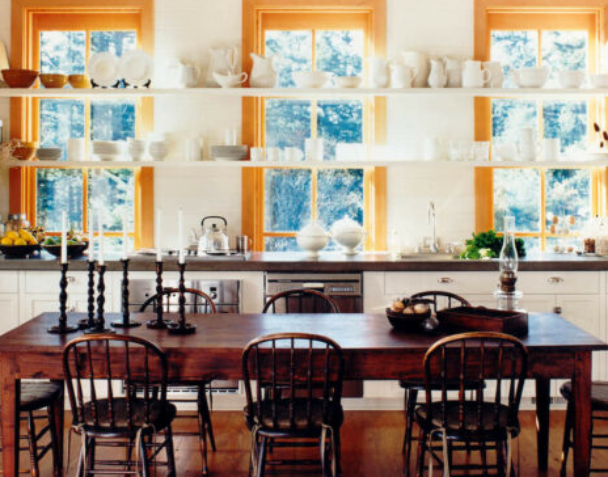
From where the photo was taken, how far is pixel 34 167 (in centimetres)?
585

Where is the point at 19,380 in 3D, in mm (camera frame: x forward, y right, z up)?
(3348, -1226, -612)

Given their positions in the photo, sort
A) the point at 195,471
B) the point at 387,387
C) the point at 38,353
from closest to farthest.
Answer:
the point at 38,353 → the point at 195,471 → the point at 387,387

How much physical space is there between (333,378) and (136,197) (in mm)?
3150

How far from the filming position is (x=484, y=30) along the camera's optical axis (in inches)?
227

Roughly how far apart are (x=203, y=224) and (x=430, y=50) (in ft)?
6.96

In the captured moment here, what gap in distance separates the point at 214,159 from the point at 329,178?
899 millimetres

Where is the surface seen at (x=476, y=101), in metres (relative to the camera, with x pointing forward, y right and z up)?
(5.82, 1.29, 1.02)

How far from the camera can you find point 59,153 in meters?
5.67

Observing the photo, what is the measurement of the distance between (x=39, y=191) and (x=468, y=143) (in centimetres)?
324

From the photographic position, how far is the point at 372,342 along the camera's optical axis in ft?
10.9

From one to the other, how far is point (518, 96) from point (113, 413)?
4005 mm

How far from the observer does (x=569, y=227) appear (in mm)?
5843

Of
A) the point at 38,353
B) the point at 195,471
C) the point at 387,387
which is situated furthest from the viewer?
the point at 387,387

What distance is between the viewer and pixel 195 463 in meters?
4.11

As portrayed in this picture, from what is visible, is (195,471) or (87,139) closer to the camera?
(195,471)

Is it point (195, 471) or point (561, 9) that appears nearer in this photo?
point (195, 471)

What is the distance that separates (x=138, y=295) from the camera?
5.08m

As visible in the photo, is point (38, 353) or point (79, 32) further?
point (79, 32)

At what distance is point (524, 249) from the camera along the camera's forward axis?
5.38 meters

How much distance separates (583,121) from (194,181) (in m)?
2.98

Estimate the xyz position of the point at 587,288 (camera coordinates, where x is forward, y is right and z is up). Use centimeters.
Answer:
(509, 187, -33)

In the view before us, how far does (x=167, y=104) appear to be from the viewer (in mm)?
5826
